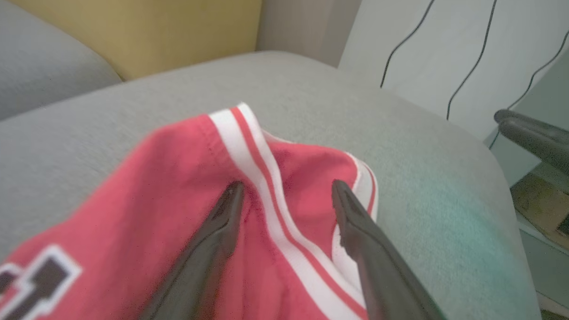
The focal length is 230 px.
Which object has the greater depth, the point at [530, 51] or the point at [119, 268]? the point at [530, 51]
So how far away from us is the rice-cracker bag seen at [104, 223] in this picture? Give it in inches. rice-cracker bag not visible
Can you tell me which is farther away, the point at [194, 48] or the point at [275, 84]? the point at [194, 48]
Find the garment. Give the pixel, then the depth in inches. [173, 187], 3.3 inches
